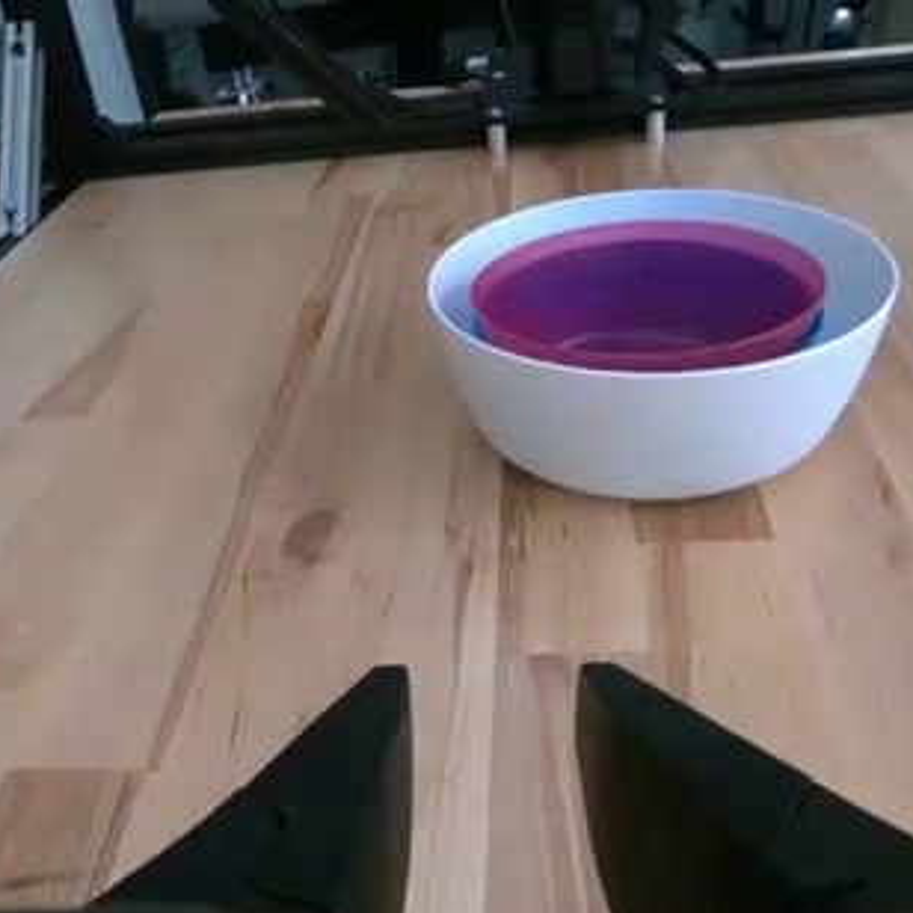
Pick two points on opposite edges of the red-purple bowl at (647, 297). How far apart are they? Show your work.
True size ≈ 12.1 cm
Opposite edges: (469, 296), (822, 296)
Size in the image = 822 − 469 = 353 px
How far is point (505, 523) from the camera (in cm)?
33.1
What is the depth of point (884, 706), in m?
0.251
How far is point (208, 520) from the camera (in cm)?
35.1
